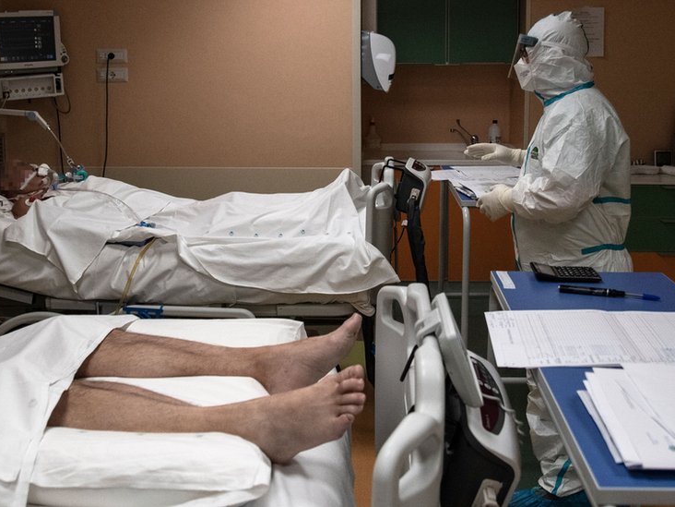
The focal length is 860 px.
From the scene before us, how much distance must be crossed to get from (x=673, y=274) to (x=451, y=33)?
6.04 ft

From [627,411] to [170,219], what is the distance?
2.55m

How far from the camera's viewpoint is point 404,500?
3.73 feet

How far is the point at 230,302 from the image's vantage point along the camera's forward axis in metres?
2.96

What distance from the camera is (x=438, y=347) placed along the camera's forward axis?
4.24 ft

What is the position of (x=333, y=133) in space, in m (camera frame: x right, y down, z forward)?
(-0.02, -0.65, 4.64)

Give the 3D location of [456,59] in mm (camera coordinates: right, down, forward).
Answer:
(699, -1134, 5026)

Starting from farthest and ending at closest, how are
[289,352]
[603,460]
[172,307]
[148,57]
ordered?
[148,57] > [172,307] > [289,352] > [603,460]

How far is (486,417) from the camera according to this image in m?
1.26

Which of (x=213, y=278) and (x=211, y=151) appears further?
(x=211, y=151)

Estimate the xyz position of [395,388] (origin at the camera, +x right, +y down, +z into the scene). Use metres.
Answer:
(0.12, 0.27, 1.71)

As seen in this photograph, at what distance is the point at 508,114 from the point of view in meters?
5.39

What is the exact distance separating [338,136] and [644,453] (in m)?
3.65

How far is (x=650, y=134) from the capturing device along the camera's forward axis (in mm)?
4773

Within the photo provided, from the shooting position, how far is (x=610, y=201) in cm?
291

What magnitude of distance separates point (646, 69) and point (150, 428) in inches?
154

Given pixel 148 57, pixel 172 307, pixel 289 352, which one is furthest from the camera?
pixel 148 57

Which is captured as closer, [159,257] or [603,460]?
[603,460]

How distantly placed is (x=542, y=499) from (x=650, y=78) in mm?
3066

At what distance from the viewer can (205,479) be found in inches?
57.3

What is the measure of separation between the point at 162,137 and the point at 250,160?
50cm

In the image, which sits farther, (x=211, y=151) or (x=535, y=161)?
(x=211, y=151)

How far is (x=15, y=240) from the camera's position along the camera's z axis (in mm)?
2984
